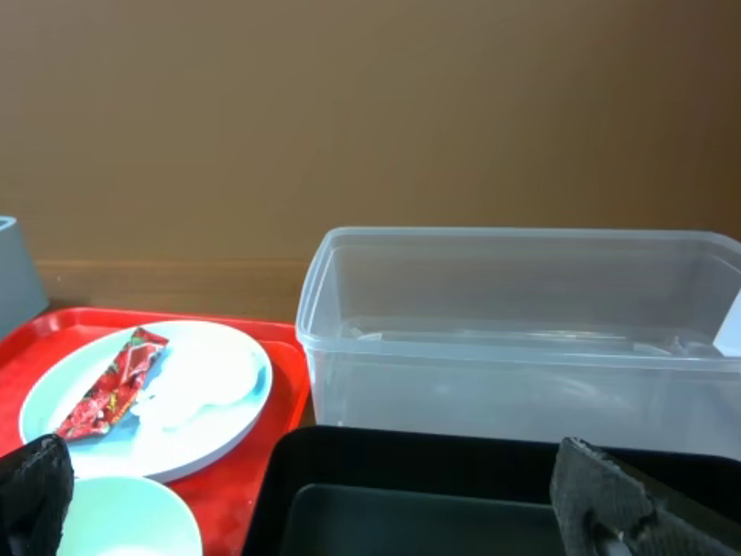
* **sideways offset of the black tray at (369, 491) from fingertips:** 35 millimetres to the right
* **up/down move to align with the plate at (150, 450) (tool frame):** 180 millimetres down
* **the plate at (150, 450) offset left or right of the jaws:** 112 millimetres to the left
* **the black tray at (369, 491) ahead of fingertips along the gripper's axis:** 153 millimetres
